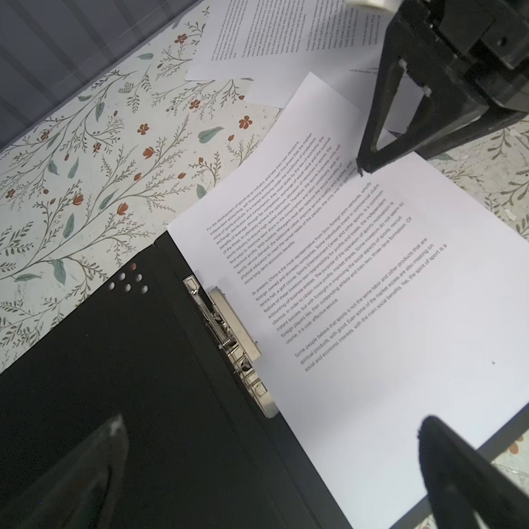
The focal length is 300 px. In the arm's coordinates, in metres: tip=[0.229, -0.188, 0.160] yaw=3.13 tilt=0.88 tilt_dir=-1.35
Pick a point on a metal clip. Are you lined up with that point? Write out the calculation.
Metal clip: pixel (228, 331)
Going straight down, the gripper lands at: (320, 409)
Error right in the picture ≈ -0.077 m
Error up in the picture ≈ 0.058 m
Picture right, in the arm's axes = (cos(yaw), sin(yaw)) = (cos(3.13), sin(3.13)) = (-1.000, 0.012)
Picture up, in the arm's axes = (-sin(yaw), cos(yaw)) = (-0.012, -1.000)
Move = error right · picture right + error up · picture up = -0.077 · (-1.000, 0.012) + 0.058 · (-0.012, -1.000) = (0.076, -0.059) m
Goal = tip + move = (0.229, -0.188) + (0.076, -0.059) = (0.305, -0.247) m
Distance to move = √(0.076² + (-0.059)²) = 0.096 m
Lined up (within 0.02 m)? 0.096 ≥ 0.02, so no
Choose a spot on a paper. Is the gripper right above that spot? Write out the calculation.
Paper: pixel (407, 314)
Going straight down, the gripper lands at: (320, 409)
Error right in the picture ≈ 0.072 m
Error up in the picture ≈ 0.064 m
Picture right, in the arm's axes = (cos(yaw), sin(yaw)) = (cos(3.13), sin(3.13)) = (-1.000, 0.012)
Picture up, in the arm's axes = (-sin(yaw), cos(yaw)) = (-0.012, -1.000)
Move = error right · picture right + error up · picture up = 0.072 · (-1.000, 0.012) + 0.064 · (-0.012, -1.000) = (-0.073, -0.063) m
Goal = tip + move = (0.229, -0.188) + (-0.073, -0.063) = (0.156, -0.251) m
Distance to move = √((-0.073)² + (-0.063)²) = 0.096 m
Lined up (within 0.02 m)? 0.096 ≥ 0.02, so no
